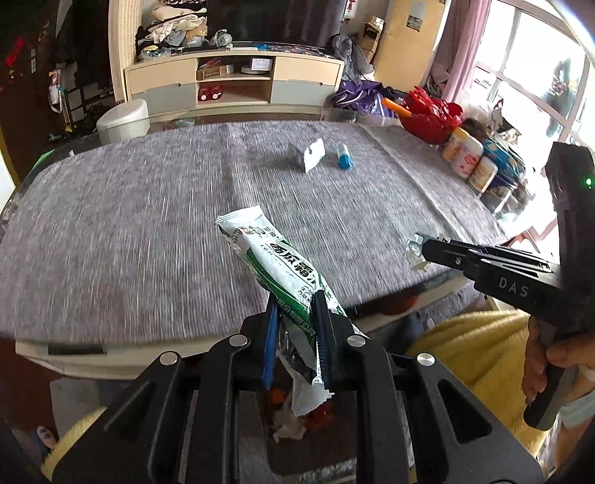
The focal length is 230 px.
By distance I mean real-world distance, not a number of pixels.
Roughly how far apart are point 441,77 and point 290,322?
230.1cm

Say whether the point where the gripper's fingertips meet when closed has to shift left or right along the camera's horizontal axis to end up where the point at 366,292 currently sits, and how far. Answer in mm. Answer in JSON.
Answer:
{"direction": "right", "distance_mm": 68}

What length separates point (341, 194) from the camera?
12.24 inches

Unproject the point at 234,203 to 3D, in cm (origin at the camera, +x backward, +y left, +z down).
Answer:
(-26.6, 7.7, -4.3)

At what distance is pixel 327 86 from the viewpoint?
1.381 m

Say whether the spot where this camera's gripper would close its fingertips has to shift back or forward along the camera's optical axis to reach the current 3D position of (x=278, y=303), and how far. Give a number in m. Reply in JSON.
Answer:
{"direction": "back", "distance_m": 0.021}

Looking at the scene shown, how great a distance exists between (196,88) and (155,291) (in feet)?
4.968

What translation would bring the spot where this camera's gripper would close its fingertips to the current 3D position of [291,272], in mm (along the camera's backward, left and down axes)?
(8, 3, -17)

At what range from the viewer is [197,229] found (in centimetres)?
23.3

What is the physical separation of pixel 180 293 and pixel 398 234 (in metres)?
0.262

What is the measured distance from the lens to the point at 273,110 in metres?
1.439

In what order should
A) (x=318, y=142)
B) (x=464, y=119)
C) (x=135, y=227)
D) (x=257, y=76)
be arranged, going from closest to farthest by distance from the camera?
(x=135, y=227) < (x=318, y=142) < (x=464, y=119) < (x=257, y=76)

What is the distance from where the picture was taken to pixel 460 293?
71.5 cm

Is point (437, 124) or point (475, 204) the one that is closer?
point (475, 204)

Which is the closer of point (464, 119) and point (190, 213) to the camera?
point (190, 213)

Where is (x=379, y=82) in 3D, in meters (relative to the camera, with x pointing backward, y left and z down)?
(-1.447, -0.660, -1.270)

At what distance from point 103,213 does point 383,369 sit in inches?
13.37

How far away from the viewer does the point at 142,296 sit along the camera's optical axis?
17.4cm

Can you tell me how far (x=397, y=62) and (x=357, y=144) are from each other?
1734 millimetres

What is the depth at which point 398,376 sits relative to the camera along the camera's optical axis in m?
0.061

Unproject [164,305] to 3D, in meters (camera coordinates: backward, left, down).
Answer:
(-0.174, 0.119, 0.058)

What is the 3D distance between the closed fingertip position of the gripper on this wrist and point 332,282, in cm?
9.5

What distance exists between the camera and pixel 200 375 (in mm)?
62

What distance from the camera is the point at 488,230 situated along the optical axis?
337 millimetres

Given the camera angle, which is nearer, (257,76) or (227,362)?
(227,362)

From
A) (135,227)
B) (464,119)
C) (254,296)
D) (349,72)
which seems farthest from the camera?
(349,72)

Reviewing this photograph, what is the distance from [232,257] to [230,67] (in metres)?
1.623
